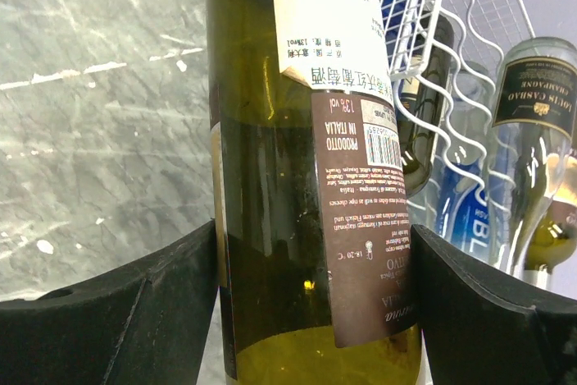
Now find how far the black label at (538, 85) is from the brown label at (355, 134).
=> 0.334 metres
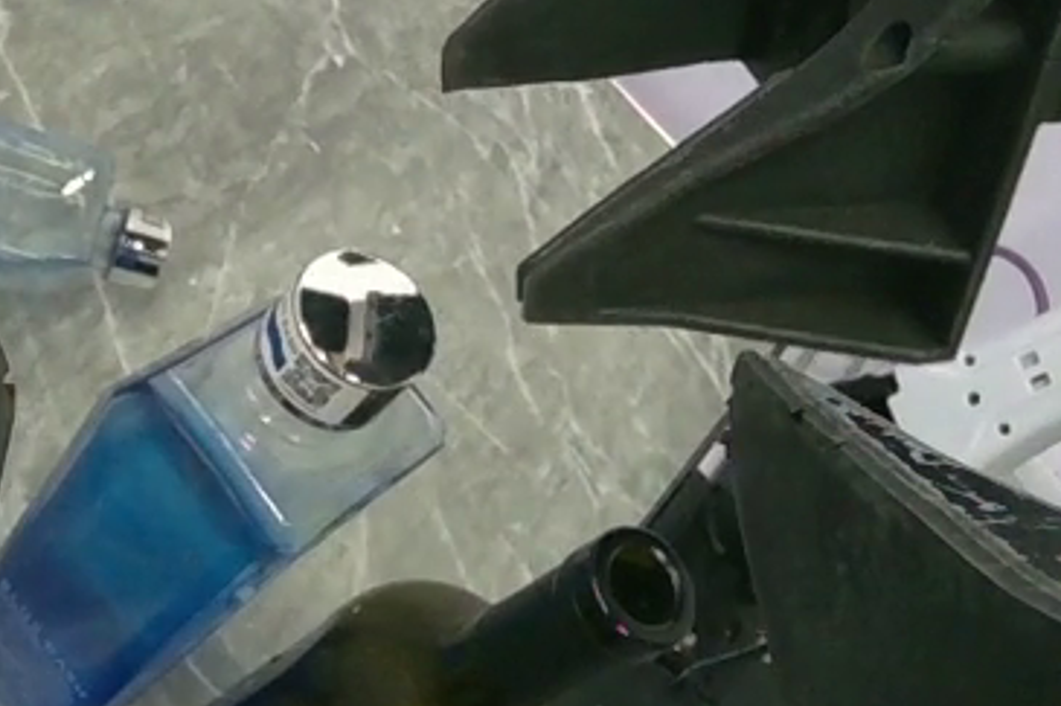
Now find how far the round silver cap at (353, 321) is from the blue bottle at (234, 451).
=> 0.042 metres
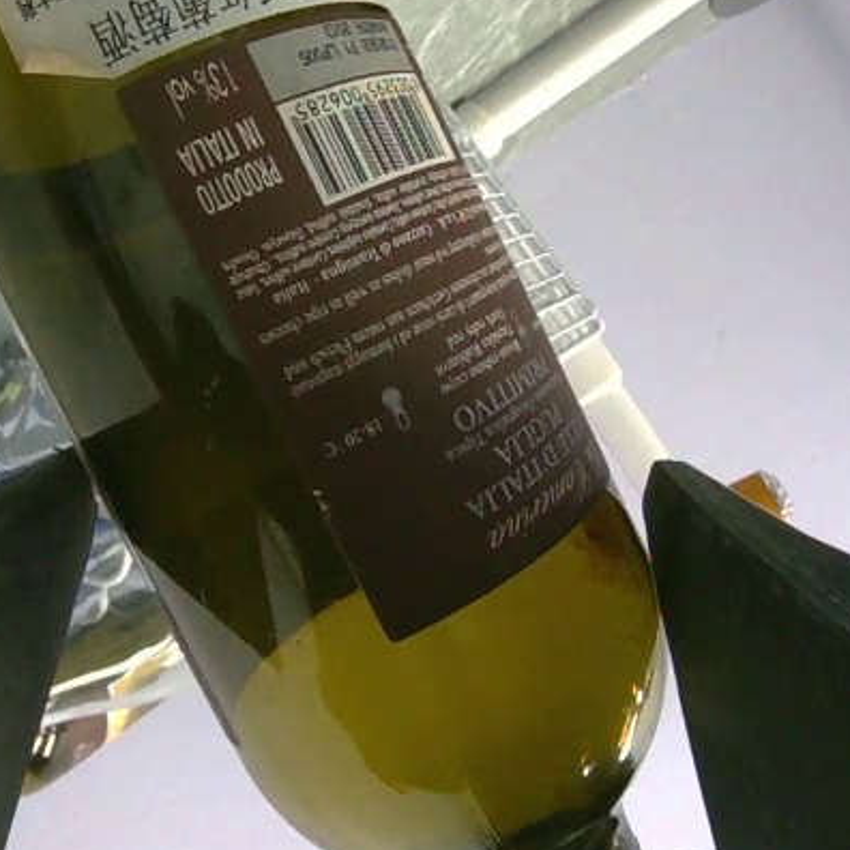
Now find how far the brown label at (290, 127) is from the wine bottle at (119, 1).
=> 0.024 metres
